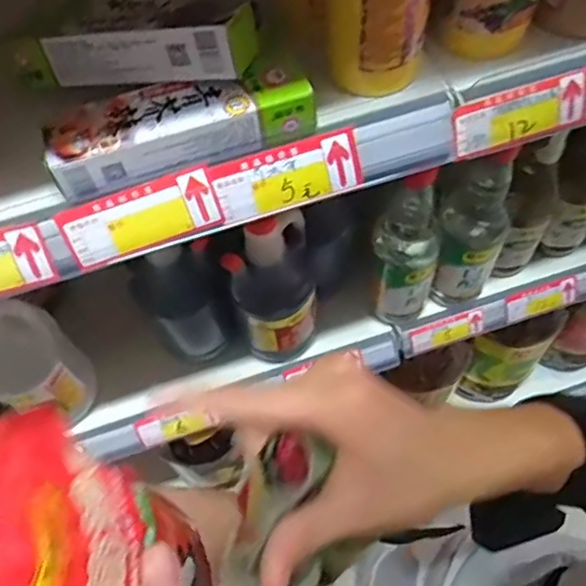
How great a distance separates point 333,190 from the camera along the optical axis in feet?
1.202

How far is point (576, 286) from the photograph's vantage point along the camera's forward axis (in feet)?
2.310

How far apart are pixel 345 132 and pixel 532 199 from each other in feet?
1.088

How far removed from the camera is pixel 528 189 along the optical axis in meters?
0.597

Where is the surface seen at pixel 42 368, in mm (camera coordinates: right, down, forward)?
(-230, 70, 555)

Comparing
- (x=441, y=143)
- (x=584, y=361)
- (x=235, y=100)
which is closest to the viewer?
(x=235, y=100)

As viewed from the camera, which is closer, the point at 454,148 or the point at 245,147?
the point at 245,147

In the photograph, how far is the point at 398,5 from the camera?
311 millimetres

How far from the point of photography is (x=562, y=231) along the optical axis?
66.8 cm

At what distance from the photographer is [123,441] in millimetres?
651

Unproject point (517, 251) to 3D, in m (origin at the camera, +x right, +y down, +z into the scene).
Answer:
(0.241, -0.044, 0.648)

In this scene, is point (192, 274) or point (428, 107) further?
point (192, 274)

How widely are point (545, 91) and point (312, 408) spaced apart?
0.251 m

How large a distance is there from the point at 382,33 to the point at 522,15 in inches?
3.80

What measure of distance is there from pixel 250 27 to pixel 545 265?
0.503 m

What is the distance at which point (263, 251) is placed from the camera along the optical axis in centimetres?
51.8

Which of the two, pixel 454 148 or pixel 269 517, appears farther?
pixel 454 148

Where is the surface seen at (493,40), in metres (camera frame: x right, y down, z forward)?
(0.120, -0.151, 0.361)

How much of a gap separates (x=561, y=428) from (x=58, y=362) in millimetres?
427

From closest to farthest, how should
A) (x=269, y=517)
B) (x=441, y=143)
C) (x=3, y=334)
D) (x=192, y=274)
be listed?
(x=269, y=517), (x=441, y=143), (x=3, y=334), (x=192, y=274)

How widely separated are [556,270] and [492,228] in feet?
0.503

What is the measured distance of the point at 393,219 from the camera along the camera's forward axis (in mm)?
547

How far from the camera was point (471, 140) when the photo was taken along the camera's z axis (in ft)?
1.253
